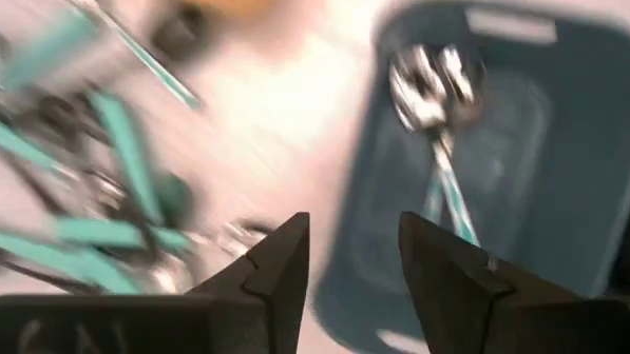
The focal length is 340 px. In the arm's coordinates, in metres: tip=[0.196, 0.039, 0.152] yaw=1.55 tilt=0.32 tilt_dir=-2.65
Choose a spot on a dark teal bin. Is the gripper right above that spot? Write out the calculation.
Dark teal bin: at (572, 133)
Spot straight below the gripper: (366, 174)
Offset right in the image ≈ 0.131 m
Offset up in the image ≈ 0.032 m
Image right, in the arm's axes = (cos(yaw), sin(yaw)) = (cos(1.55), sin(1.55)) = (0.021, 1.000)
Image up, in the arm's axes = (-sin(yaw), cos(yaw)) = (-1.000, 0.021)
Move = offset right × image right + offset up × image up = 0.131 × (0.021, 1.000) + 0.032 × (-1.000, 0.021) = (-0.029, 0.132) m
Goal = tip + move = (0.196, 0.039) + (-0.029, 0.132) = (0.167, 0.171) m
Length of the move = √((-0.029)² + 0.132²) = 0.135 m
Lined up (within 0.02 m)? 0.135 ≥ 0.02, so no
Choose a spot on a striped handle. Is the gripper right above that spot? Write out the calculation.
Striped handle: at (436, 133)
Spot straight below the gripper: (366, 174)
Offset right in the image ≈ 0.049 m
Offset up in the image ≈ 0.031 m
Image right, in the arm's axes = (cos(yaw), sin(yaw)) = (cos(1.55), sin(1.55)) = (0.021, 1.000)
Image up, in the arm's axes = (-sin(yaw), cos(yaw)) = (-1.000, 0.021)
Move = offset right × image right + offset up × image up = 0.049 × (0.021, 1.000) + 0.031 × (-1.000, 0.021) = (-0.030, 0.050) m
Goal = tip + move = (0.196, 0.039) + (-0.030, 0.050) = (0.166, 0.089) m
Length of the move = √((-0.030)² + 0.050²) = 0.058 m
Lined up (within 0.02 m)? 0.058 ≥ 0.02, so no
